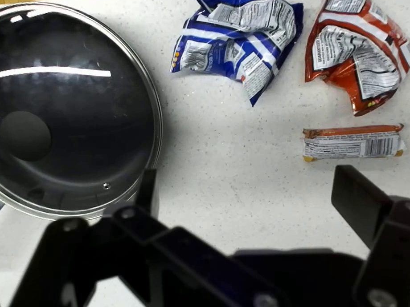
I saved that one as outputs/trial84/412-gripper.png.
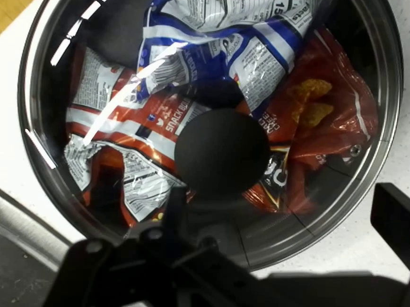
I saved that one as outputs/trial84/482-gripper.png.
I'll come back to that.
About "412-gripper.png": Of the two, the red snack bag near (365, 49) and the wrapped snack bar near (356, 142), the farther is the wrapped snack bar.
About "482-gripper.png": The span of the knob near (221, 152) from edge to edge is 6.1 cm.
